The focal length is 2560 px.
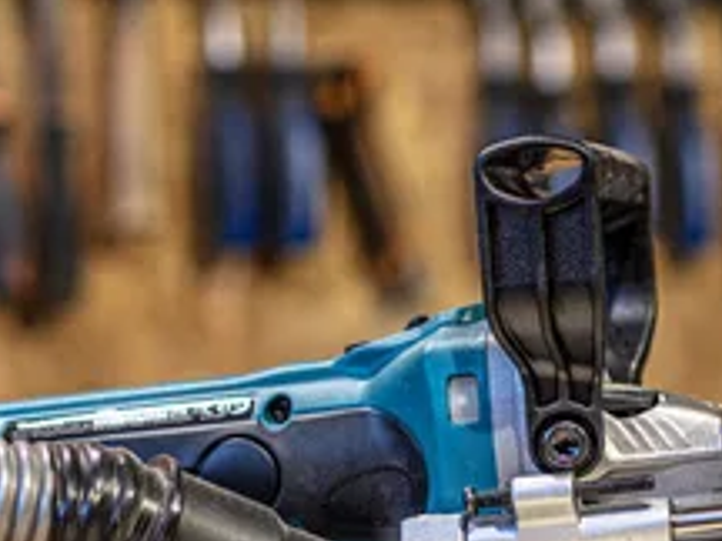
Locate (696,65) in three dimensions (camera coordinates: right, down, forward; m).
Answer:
(0.47, -0.29, 3.59)

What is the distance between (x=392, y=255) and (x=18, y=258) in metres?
0.51

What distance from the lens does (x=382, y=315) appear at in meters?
3.45

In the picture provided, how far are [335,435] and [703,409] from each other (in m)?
0.23

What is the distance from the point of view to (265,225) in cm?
335

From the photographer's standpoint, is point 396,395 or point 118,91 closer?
point 396,395

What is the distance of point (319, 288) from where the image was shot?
3423 millimetres

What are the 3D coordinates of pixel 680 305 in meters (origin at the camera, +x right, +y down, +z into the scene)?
(0.46, 0.05, 3.65)

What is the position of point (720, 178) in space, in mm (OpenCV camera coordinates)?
(519, -133, 3677)

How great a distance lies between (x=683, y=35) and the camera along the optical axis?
3.58 m

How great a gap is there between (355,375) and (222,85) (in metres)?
1.79

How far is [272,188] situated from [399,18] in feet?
1.07

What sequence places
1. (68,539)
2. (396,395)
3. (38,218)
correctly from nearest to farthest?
(68,539)
(396,395)
(38,218)

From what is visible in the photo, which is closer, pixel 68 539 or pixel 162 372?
pixel 68 539

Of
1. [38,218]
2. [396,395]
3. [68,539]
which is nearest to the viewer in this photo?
[68,539]

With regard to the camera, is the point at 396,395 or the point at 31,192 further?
the point at 31,192

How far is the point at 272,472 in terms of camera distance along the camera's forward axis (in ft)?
5.13

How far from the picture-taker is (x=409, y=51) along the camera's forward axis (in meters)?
3.50

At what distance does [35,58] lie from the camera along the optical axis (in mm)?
3261

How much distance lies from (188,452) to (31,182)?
1766 millimetres

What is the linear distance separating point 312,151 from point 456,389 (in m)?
1.83

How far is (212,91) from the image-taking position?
10.9ft

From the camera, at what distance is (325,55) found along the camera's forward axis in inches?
136
